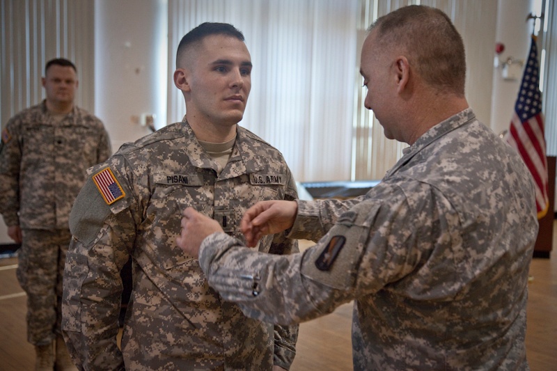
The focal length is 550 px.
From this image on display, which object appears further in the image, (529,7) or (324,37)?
(529,7)

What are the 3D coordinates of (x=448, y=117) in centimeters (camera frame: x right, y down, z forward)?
(39, -16, 126)

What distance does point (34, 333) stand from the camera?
3.28m

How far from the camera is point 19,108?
6121mm

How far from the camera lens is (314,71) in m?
7.84

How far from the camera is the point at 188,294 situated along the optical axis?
1.58m

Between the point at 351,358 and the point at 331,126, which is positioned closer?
the point at 351,358

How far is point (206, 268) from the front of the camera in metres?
1.22

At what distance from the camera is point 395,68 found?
126 cm

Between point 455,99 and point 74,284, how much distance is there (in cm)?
117

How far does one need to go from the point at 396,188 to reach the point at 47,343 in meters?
2.86

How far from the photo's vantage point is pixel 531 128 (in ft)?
18.6

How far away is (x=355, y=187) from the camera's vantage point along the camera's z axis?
770 centimetres

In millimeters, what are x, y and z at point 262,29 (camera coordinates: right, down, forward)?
(-212, -2114, 7422)

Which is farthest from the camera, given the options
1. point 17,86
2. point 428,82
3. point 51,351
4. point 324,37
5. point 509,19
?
point 509,19

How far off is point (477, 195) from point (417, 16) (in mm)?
448

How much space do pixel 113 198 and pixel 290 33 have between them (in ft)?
21.2

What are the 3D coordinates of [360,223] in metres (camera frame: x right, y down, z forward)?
(0.16, 0.07, 1.07)

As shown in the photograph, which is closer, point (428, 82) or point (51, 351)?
point (428, 82)

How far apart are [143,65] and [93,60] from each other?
59 centimetres

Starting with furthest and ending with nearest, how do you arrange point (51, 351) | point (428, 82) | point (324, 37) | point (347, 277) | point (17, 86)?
point (324, 37) → point (17, 86) → point (51, 351) → point (428, 82) → point (347, 277)

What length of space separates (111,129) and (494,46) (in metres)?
6.55

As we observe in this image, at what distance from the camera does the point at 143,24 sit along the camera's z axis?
6.68 metres
